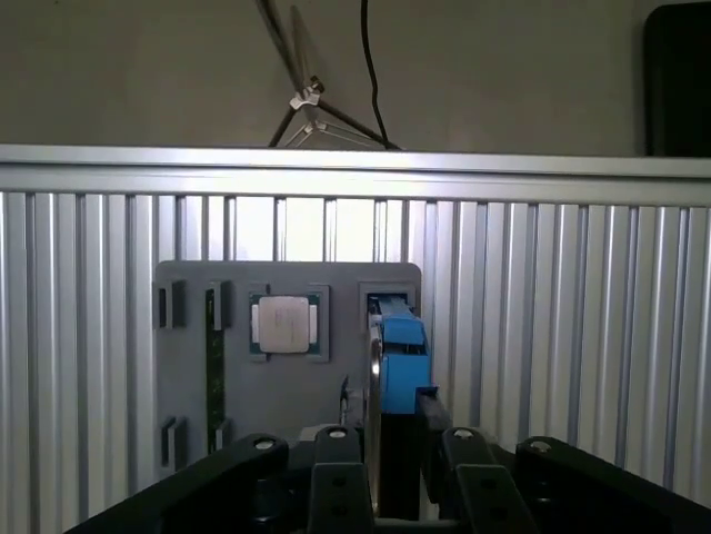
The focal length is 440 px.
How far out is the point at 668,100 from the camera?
1070 mm

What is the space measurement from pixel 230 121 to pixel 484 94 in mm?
674

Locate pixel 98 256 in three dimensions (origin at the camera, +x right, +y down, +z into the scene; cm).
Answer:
(-20.7, -1.0, 34.5)

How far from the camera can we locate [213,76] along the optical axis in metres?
1.138

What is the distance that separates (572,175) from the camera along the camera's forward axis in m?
0.342

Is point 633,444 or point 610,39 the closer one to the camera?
point 633,444

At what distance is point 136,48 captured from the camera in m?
1.137

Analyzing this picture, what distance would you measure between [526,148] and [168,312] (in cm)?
107.1

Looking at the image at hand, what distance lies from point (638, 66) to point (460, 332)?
46.80 inches

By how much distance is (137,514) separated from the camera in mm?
74

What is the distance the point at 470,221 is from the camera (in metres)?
0.343

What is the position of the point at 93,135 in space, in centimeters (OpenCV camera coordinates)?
(-70.4, -35.8, 114.9)

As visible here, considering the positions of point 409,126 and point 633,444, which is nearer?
point 633,444

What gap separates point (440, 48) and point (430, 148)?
0.264m

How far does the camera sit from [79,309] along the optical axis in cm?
34.9

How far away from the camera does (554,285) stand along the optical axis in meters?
0.346

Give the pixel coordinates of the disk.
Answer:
(399, 356)
